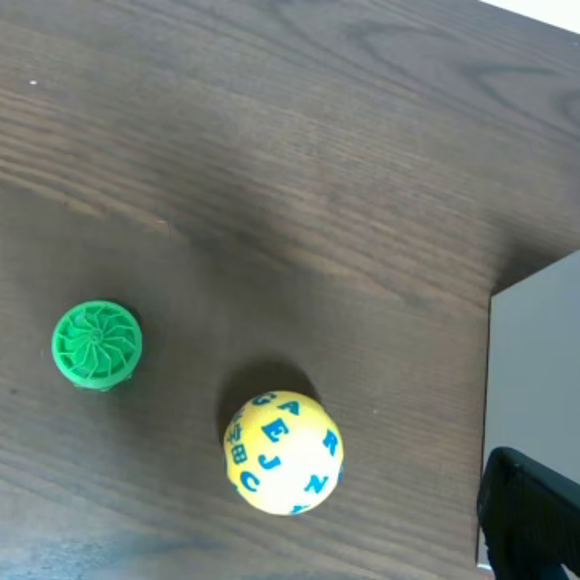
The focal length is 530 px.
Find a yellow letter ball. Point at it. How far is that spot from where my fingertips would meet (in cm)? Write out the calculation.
Where the fingertips would meet: at (217, 476), depth ≈ 9.5 cm
Yellow letter ball: at (285, 451), depth ≈ 26.3 cm
Ahead = object depth - fingertip depth = 26.3 - 9.5 = 16.8 cm
Right of the fingertips ≈ 3.2 cm
Down from the fingertips ≈ 4.7 cm
Distance = √(ahead² + right² + down²) = √(16.8² + 3.2² + 4.7²) = 17.7 cm
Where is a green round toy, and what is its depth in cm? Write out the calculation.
Pixel: (95, 345)
Edge pixels: (50, 345), (142, 345)
Apparent span = 142 - 50 = 92 px
True span ≈ 5.3 cm
Distance = focal length · true span / apparent span = 530 · 5.3 / 92 = 30.5 cm
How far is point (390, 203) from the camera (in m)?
0.41
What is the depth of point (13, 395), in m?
0.31
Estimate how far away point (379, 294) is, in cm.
37.8
